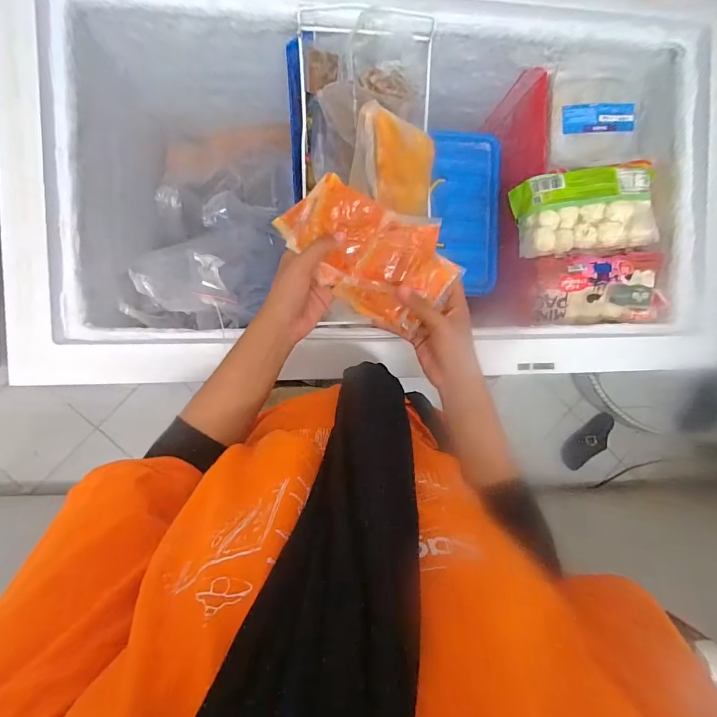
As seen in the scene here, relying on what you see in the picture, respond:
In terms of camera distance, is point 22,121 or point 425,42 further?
point 425,42

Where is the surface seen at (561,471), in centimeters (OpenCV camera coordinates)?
(80.6, 44.6, 148.7)

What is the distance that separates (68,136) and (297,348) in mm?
440

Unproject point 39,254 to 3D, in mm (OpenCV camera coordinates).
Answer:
(-431, -141, 519)

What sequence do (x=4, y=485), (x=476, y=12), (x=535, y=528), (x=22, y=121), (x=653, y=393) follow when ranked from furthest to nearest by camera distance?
1. (x=653, y=393)
2. (x=4, y=485)
3. (x=476, y=12)
4. (x=22, y=121)
5. (x=535, y=528)

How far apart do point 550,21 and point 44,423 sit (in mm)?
1671

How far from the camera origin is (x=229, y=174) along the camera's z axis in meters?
0.764

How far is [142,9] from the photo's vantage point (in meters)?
0.555

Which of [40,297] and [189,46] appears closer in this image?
[40,297]

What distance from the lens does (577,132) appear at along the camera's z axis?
68.4 centimetres

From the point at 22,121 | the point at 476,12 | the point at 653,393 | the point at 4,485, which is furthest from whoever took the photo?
the point at 653,393

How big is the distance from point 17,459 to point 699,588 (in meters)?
2.420

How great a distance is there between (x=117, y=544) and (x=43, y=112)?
591 mm

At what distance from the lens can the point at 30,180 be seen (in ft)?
1.681

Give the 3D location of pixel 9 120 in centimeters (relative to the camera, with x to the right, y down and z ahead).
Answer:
(-46.6, -32.0, 51.3)

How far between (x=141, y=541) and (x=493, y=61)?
85.0cm

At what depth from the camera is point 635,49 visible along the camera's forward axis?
60.7 centimetres

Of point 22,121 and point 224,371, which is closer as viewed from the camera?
point 224,371

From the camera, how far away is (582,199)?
62.5 centimetres

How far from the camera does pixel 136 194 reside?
0.716 m

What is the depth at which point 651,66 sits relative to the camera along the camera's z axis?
639 millimetres

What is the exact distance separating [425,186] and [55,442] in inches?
55.07

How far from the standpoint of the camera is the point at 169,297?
0.479 meters
